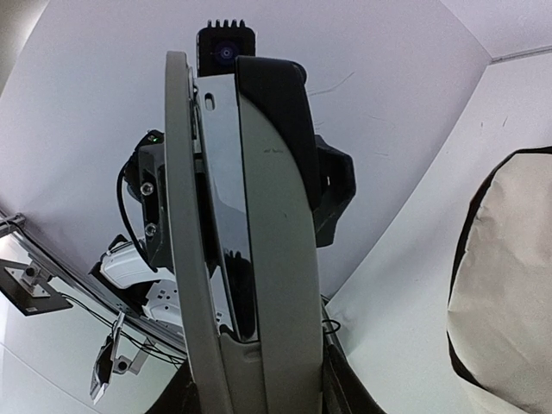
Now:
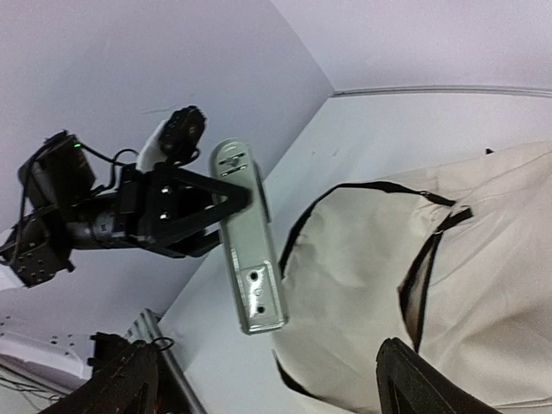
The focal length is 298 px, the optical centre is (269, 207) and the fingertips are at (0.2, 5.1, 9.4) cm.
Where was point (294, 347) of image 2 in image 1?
[468, 330]
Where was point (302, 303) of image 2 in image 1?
[480, 282]
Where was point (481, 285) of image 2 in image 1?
out of view
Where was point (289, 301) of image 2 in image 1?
[467, 279]
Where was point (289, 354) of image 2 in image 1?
[462, 338]
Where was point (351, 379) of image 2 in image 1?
[522, 370]
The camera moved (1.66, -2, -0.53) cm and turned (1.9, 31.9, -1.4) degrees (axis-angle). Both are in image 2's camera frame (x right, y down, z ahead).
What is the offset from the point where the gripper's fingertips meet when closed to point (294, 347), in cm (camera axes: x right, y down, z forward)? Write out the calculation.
In image 1: (468, 330)
Lens distortion: too large to triangulate
Estimated depth ≈ 30.9 cm
Right of the camera ≈ 2.8 cm
Down from the camera ≈ 15.7 cm
From the fingertips = (right, down, depth) - fingertips = (2.8, 15.7, 30.9) - (0.2, 5.1, 9.4) = (2.6, 10.6, 21.5) cm
Between the fingers? no
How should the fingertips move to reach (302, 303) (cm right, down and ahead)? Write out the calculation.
In image 1: (480, 282)
Lens distortion: too large to triangulate
Estimated depth ≈ 34.4 cm
Right of the camera ≈ 3.9 cm
Down from the camera ≈ 11.5 cm
From the fingertips = (right, down, depth) - fingertips = (3.9, 11.5, 34.4) - (0.2, 5.1, 9.4) = (3.7, 6.4, 25.0) cm
Between the fingers? no
